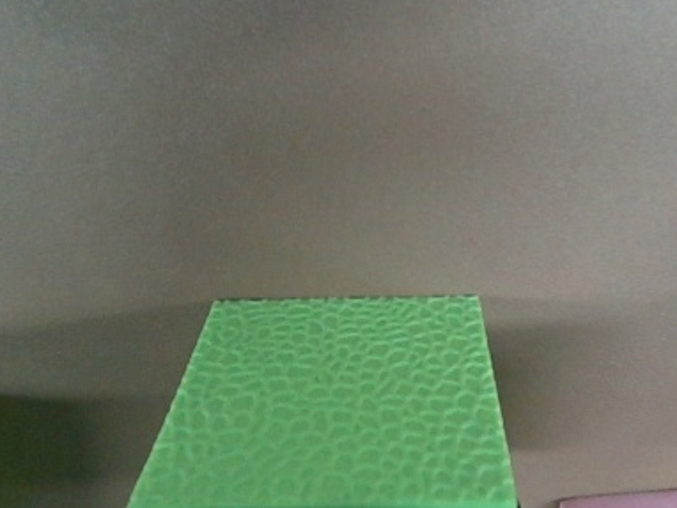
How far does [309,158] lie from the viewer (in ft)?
0.464

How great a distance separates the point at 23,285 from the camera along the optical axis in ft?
0.531

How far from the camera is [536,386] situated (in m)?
0.164

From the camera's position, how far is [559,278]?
150mm

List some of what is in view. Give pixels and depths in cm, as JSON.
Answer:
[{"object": "light green block", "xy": [328, 462], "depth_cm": 11.4}]

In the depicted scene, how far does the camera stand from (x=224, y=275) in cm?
15.6

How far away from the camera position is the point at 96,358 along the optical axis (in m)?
0.170

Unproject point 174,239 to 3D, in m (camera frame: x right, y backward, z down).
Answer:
(-0.035, -0.153, -0.003)

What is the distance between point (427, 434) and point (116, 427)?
9.6 cm

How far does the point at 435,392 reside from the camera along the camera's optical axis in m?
0.127

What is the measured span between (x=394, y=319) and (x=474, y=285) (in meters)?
0.020

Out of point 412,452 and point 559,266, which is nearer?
point 412,452

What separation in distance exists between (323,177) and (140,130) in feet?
0.125

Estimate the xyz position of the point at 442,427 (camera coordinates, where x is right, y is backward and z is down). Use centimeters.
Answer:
(1.8, -11.9, 3.0)

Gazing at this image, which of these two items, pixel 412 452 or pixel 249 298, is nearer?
pixel 412 452

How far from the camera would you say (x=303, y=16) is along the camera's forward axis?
12.8cm

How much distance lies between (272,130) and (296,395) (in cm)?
5.3
